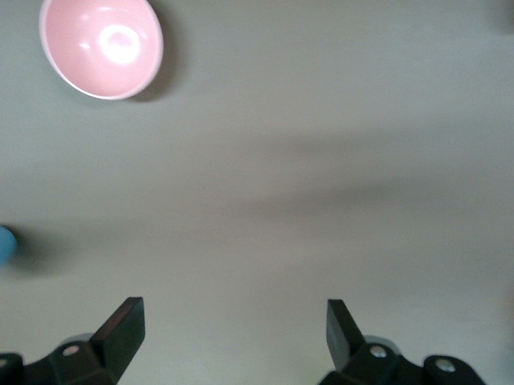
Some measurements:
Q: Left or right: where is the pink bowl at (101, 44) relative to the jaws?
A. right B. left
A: B
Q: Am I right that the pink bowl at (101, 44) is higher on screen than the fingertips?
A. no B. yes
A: B
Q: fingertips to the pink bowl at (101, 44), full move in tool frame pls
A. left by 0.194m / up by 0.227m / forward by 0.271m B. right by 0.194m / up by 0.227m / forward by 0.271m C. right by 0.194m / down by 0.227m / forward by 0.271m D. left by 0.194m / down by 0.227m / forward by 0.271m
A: A
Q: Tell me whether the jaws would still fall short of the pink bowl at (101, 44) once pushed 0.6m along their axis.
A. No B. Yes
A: A
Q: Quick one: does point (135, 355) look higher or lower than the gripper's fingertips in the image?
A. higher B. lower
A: B
